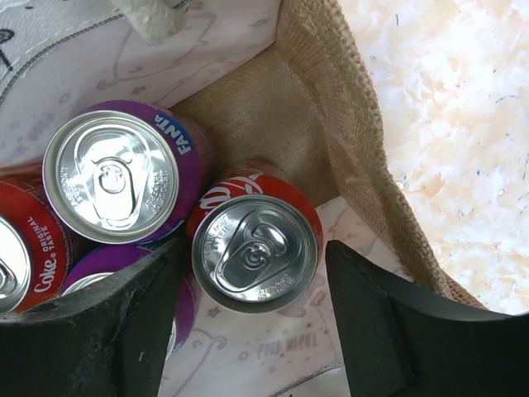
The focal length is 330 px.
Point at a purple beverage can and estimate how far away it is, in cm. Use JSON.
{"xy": [127, 167], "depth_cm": 13.0}
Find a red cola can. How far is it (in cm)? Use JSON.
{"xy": [39, 248], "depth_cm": 13.6}
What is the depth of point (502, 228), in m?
0.263
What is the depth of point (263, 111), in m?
0.238
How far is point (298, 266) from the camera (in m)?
0.142
